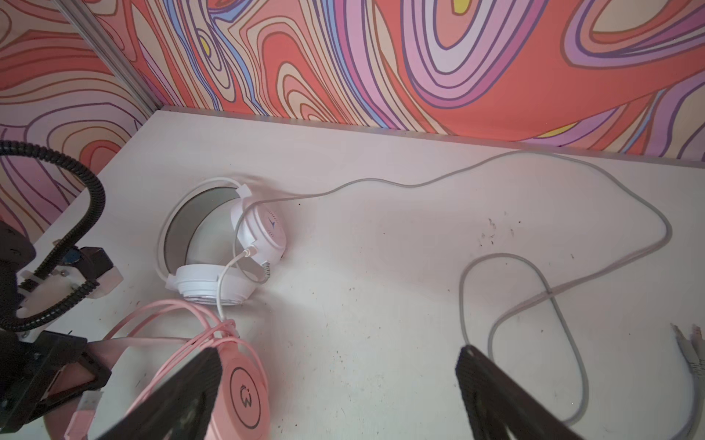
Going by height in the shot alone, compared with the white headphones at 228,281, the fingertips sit lower.
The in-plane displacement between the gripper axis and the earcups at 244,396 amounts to 83 millimeters to the left and 149 millimeters down.
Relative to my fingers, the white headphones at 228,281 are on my left.
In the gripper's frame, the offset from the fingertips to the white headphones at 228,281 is 135 millimeters to the left, 120 millimeters down and 187 millimeters forward.
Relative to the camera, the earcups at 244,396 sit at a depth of 225 millimeters.
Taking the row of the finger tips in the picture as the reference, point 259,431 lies below it.
